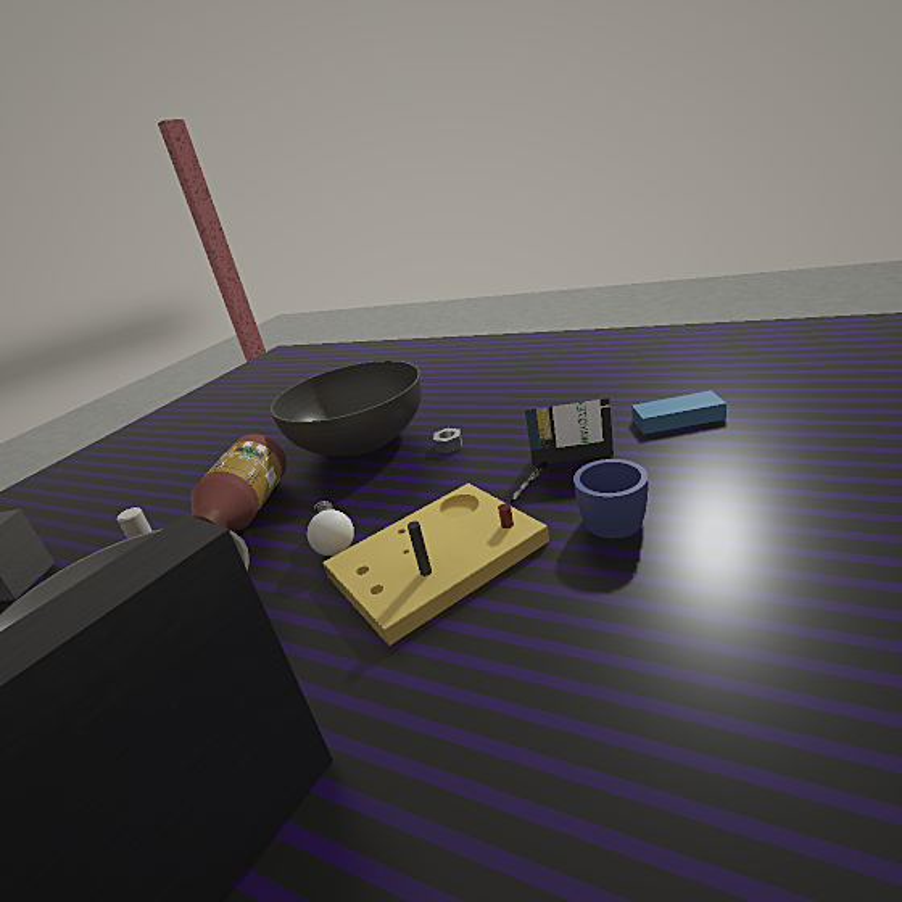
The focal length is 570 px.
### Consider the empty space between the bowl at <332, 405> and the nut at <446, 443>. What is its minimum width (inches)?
1.1 in

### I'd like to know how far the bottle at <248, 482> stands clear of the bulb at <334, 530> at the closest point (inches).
2.3 in

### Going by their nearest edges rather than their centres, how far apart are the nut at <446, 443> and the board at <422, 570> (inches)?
3.4 in

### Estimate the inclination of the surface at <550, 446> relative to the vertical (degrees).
0 degrees

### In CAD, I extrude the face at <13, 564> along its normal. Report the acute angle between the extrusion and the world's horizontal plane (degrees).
0 degrees

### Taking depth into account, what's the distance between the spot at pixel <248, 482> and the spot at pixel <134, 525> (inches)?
4.5 in

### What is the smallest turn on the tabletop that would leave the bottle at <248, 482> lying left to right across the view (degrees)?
85 degrees

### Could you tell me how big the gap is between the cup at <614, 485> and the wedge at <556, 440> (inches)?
2.8 in

